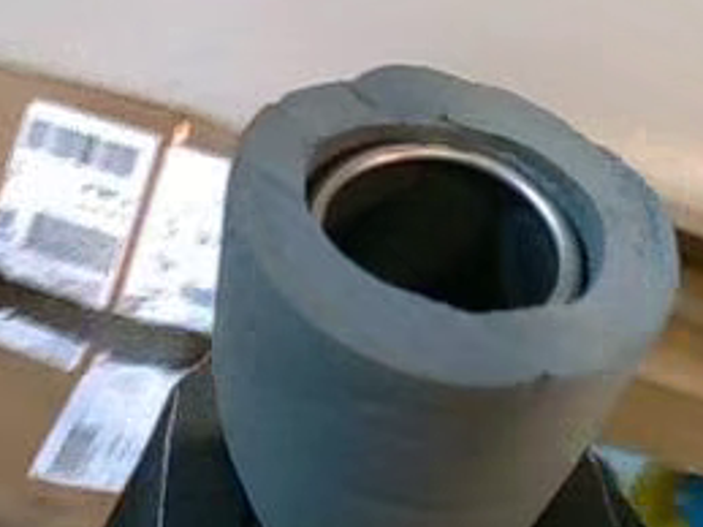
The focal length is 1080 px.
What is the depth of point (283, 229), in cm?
6.4
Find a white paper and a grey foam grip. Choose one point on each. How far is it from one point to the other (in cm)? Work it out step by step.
White paper: pixel (175, 273), depth ~ 75.6 cm
Grey foam grip: pixel (408, 427), depth ~ 6.0 cm
Gap in the image plane ~ 6.8 cm
Depth gap = 75.6 - 6.0 = 69.6 cm
Straight-line distance = sqrt(gap in the image plane**2 + depth gap**2) = sqrt(6.8**2 + 69.6**2) = 69.9 cm
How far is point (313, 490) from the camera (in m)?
0.066
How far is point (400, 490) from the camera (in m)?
0.064
